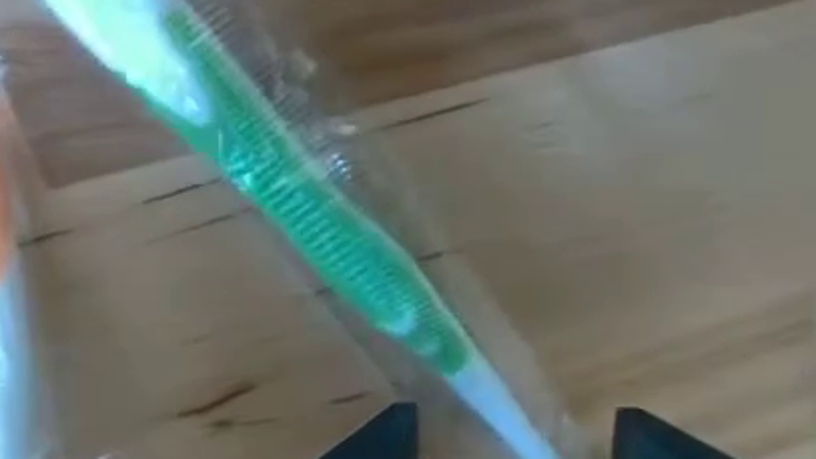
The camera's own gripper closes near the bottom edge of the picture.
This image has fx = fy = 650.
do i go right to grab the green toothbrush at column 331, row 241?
No
